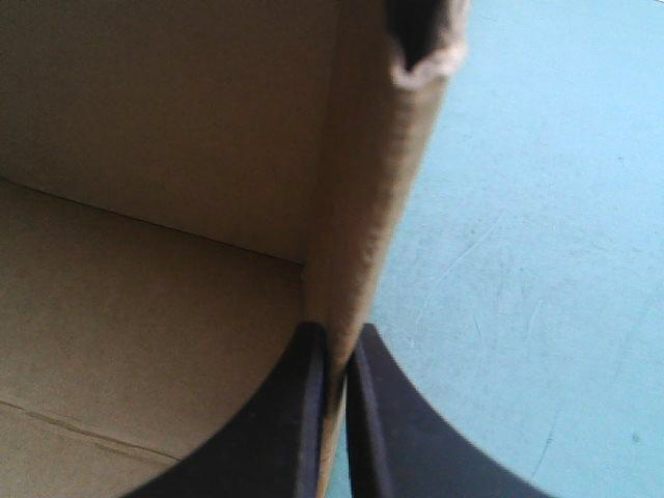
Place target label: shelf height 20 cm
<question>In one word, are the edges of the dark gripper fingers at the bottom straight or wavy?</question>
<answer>Straight</answer>
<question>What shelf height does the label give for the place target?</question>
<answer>The label gives a shelf height of 20 cm.</answer>
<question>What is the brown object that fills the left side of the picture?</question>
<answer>A cardboard box</answer>
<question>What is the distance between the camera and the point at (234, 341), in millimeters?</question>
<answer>226 mm</answer>
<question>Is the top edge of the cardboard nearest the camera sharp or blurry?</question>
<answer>Blurry</answer>
